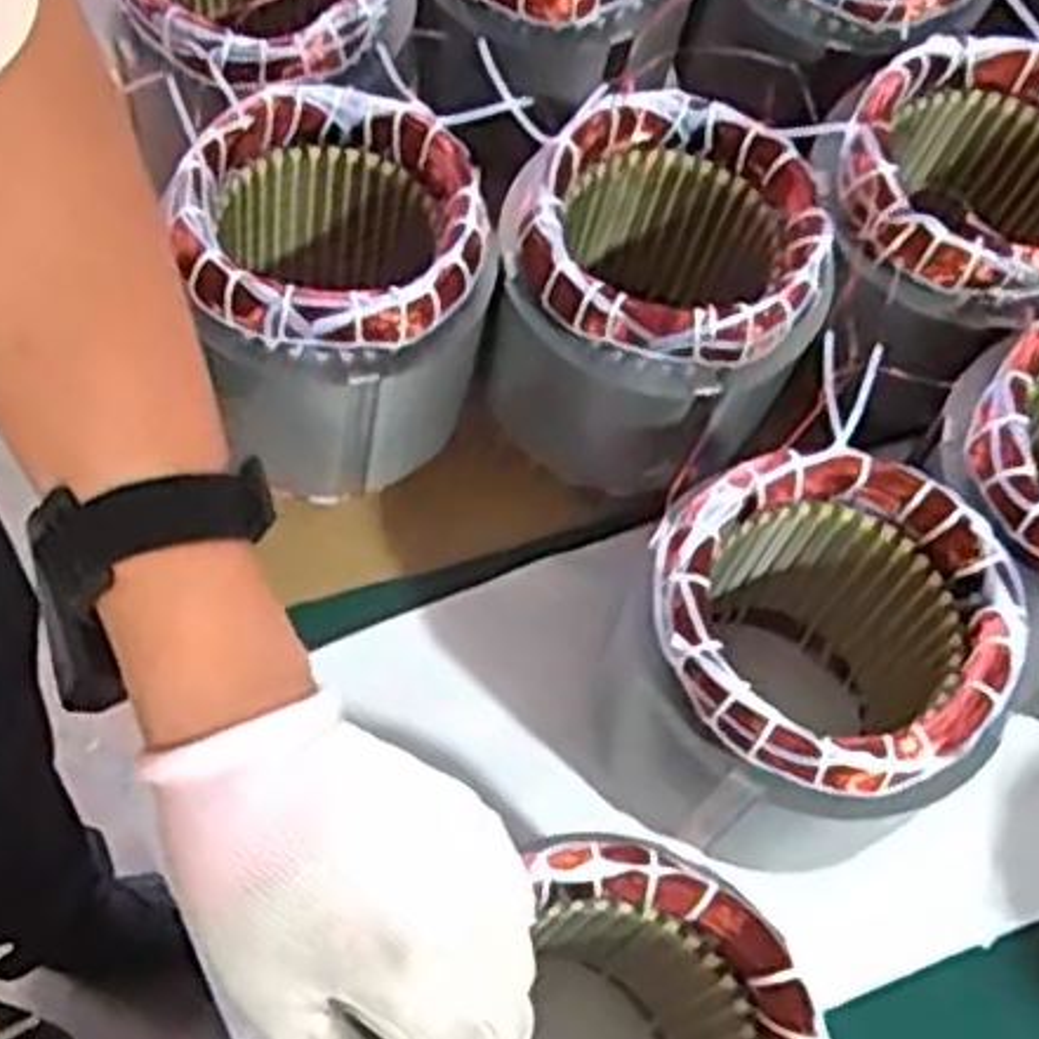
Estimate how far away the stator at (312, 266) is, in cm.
66.6
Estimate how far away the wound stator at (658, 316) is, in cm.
67.7
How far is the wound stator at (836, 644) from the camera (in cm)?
60.3
